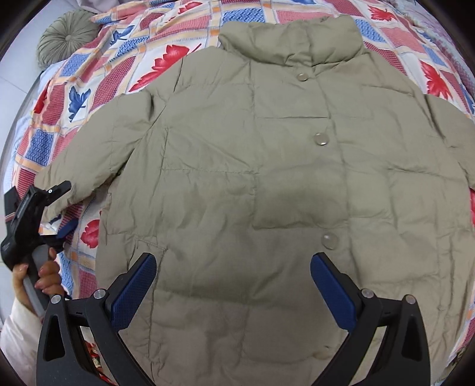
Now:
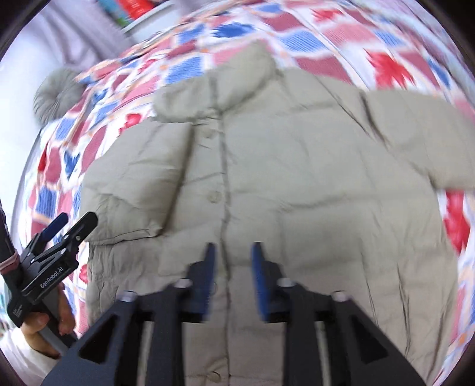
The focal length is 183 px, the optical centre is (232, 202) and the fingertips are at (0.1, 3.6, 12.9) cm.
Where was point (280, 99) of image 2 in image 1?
[370, 72]
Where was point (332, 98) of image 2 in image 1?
[409, 88]
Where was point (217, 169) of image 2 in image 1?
[322, 114]
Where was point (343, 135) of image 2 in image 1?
[419, 121]
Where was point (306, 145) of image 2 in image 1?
[396, 119]
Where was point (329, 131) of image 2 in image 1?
[410, 114]
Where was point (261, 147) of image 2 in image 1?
[360, 107]
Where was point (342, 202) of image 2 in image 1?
[424, 173]
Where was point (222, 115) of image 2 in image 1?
[314, 65]
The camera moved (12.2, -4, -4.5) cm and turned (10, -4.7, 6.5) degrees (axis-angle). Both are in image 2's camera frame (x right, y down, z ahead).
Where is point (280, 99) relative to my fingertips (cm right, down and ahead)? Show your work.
Match in image 1: (370, 72)
Lens distortion: too large to triangulate
Depth by eye ≈ 20.8 cm
Right of the camera ≈ 6.4 cm
Down from the camera ≈ -13.7 cm
Offset = (right, down, depth) - fingertips = (6.4, -13.7, 20.8) - (0.1, 3.6, 12.9) = (6.3, -17.3, 7.9) cm
Between the fingers? no
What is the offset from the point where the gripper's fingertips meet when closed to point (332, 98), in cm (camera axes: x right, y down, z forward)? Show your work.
Match in image 1: (409, 88)
Lens distortion: too large to triangulate
Depth by eye ≈ 18.3 cm
Right of the camera ≈ 13.0 cm
Down from the camera ≈ -13.6 cm
Offset = (right, down, depth) - fingertips = (13.0, -13.6, 18.3) - (0.1, 3.6, 12.9) = (12.9, -17.2, 5.4) cm
Between the fingers? no
